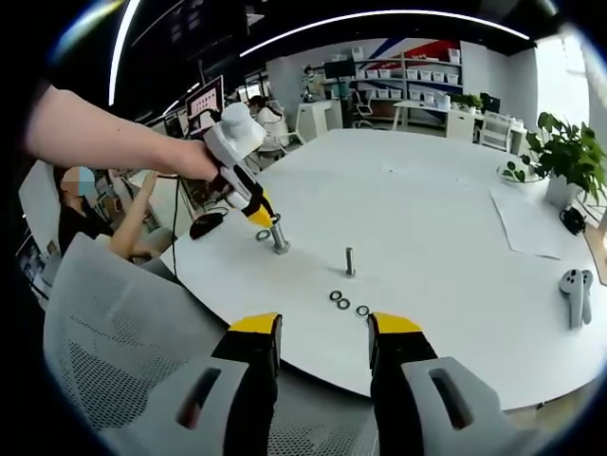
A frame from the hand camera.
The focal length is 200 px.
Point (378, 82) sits 421.2 centimetres from the camera.
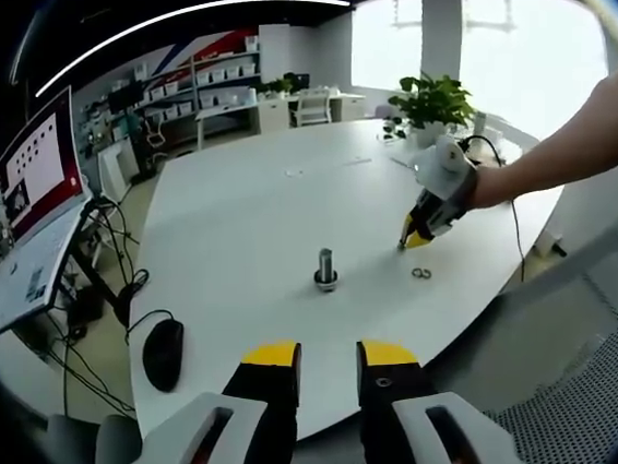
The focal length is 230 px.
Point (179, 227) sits 50.8 centimetres from the camera.
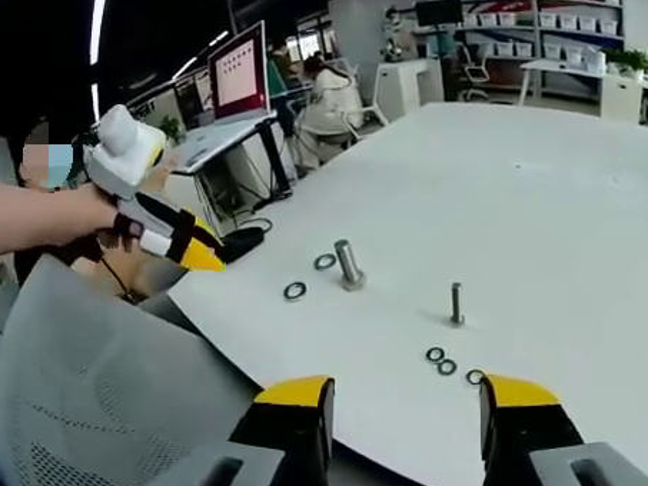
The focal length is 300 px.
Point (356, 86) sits 243.4 centimetres from the camera.
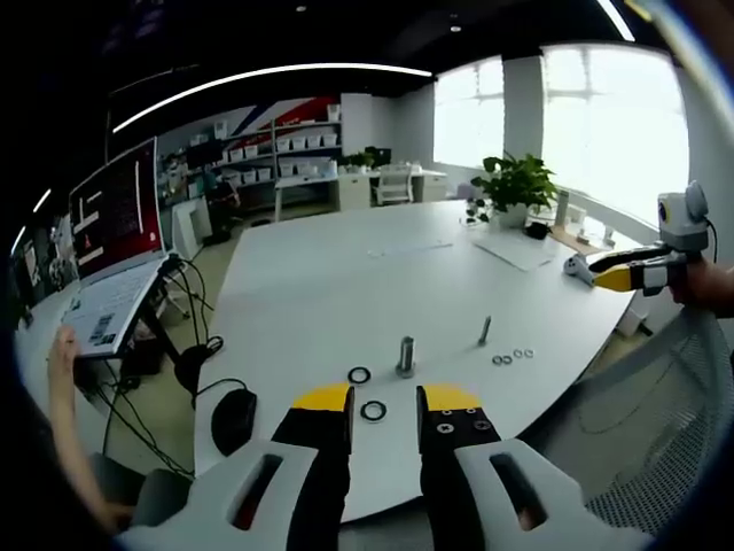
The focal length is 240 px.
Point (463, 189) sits 332.3 centimetres from the camera.
